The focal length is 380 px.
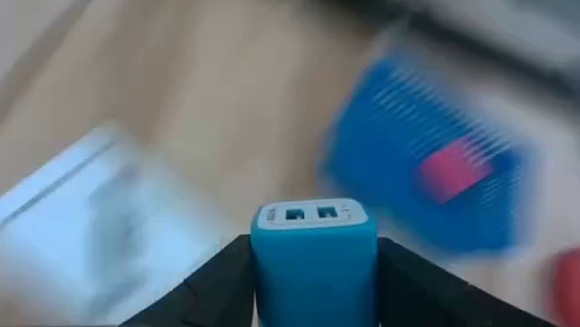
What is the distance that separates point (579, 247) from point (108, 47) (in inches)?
17.20

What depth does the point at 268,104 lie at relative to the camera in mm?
323

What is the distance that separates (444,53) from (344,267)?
1.431 feet

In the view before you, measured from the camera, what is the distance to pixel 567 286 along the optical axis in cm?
31.4

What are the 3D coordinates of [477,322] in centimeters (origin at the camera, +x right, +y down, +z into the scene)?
(3.0, 2.5, 6.0)

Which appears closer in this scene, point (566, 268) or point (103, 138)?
point (103, 138)

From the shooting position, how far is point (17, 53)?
26.1 centimetres

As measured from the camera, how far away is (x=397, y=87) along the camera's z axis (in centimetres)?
33.2

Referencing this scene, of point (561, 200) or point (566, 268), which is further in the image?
point (561, 200)

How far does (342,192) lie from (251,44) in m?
0.161

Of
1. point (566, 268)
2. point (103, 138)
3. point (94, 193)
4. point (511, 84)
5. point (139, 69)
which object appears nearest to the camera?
point (94, 193)

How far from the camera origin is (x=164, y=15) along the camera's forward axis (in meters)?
0.332

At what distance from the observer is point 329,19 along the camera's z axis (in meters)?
0.418

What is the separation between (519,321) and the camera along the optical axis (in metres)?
0.060

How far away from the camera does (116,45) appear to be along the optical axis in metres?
0.297

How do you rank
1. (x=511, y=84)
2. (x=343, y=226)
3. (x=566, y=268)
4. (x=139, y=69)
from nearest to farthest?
(x=343, y=226), (x=139, y=69), (x=566, y=268), (x=511, y=84)

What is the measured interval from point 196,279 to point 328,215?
3.9 centimetres

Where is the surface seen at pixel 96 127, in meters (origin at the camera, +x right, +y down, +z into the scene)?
(-0.131, -0.024, 0.255)

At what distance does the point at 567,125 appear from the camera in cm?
49.2

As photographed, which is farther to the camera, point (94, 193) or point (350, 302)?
point (94, 193)

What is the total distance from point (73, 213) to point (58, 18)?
0.171 m

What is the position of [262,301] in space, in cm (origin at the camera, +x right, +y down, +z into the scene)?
(-0.7, 3.5, 9.3)

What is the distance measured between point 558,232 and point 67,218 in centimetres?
42.6
